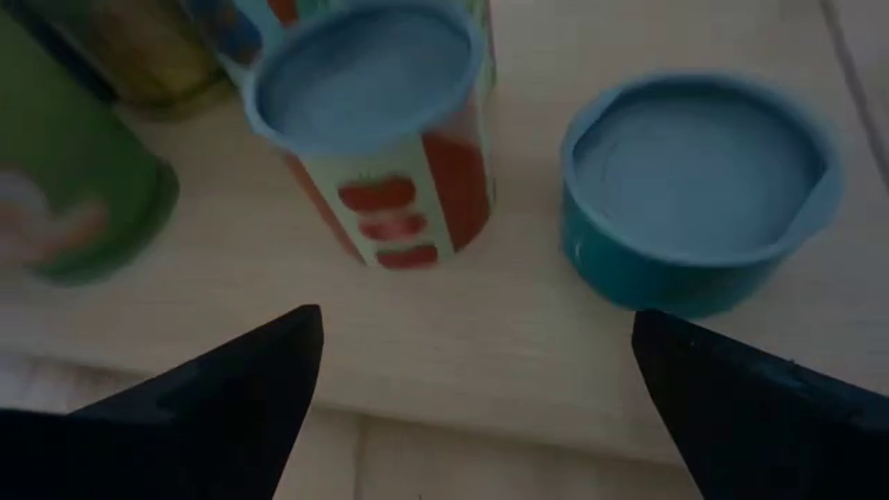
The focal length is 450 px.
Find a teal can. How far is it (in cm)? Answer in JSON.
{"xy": [695, 181], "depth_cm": 12.5}
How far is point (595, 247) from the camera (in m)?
0.121
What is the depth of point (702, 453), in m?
0.084
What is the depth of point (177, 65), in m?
0.192
